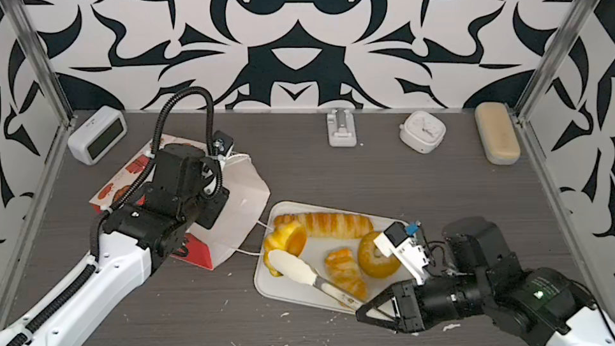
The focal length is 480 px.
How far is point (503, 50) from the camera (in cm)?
115.0
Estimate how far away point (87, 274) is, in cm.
50.0
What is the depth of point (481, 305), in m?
0.573
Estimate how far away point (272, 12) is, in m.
1.067
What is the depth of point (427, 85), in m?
1.228
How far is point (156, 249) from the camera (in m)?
0.578
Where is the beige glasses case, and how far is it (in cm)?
(500, 141), 112.5 cm
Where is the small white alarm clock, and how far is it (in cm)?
(422, 131), 115.0 cm
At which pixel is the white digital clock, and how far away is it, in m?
(95, 140), 1.089 m
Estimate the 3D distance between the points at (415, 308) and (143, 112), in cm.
89.0
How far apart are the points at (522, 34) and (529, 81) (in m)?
0.144
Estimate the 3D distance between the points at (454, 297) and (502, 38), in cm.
74.6
